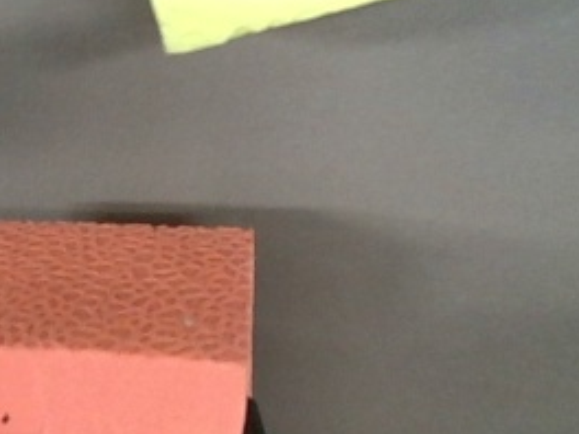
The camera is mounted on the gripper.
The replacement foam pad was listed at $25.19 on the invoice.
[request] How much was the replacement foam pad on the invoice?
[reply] $25.19
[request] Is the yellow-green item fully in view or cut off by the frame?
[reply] Cut off by the frame
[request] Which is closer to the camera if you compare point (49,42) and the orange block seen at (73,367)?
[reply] The orange block seen at (73,367)
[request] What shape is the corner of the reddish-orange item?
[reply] Square, roughly a right angle
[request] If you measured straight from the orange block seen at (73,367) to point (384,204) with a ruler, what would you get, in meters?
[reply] 0.10 m
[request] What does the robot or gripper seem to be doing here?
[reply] It seems to be working close to a grey surface with brightly coloured items on or above it, though the exact task isn't clear.
